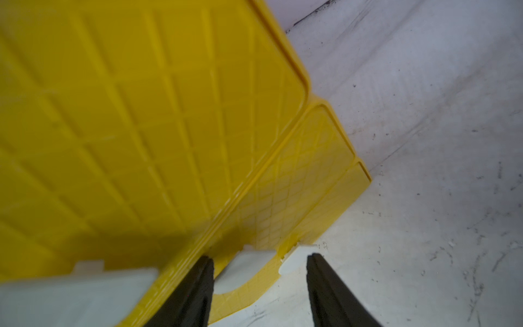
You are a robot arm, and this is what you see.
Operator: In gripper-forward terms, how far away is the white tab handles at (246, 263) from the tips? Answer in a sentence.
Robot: Only counting the approach direction, the white tab handles at (246, 263) is forward of the fingertip plane by 0.7cm.
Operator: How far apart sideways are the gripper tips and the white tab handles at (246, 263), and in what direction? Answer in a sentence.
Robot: The TCP must translate sideways to align with the white tab handles at (246, 263), by 0.7cm to the left.
